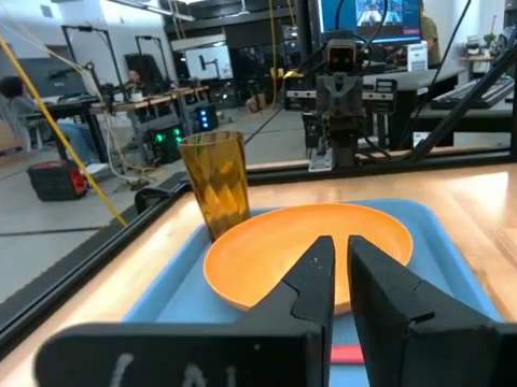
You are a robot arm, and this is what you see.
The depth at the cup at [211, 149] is 473 mm.
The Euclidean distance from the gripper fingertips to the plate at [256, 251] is 396 mm.
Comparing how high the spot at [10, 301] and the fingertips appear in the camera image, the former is lower.
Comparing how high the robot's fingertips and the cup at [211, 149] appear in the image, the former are lower.
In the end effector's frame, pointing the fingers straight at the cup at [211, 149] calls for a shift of 143 mm left and 46 mm down.
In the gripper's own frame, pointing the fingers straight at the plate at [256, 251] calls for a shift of 85 mm left and 184 mm down.
